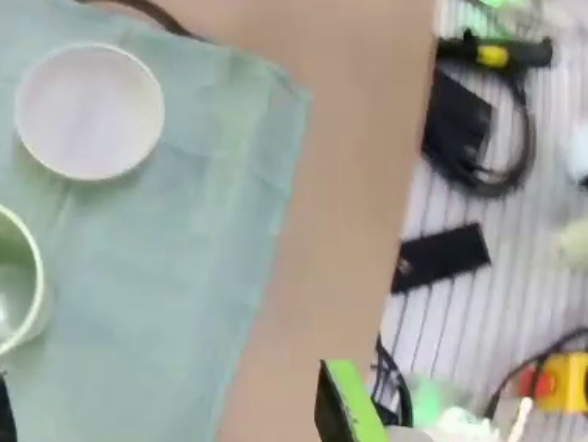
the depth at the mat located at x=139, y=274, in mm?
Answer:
437mm
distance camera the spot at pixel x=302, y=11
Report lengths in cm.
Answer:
55.4cm
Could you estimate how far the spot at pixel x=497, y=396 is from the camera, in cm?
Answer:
63.7cm
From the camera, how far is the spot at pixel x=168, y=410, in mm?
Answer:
421mm
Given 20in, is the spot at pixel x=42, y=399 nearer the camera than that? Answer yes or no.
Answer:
yes
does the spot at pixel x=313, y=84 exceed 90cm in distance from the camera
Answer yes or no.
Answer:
no
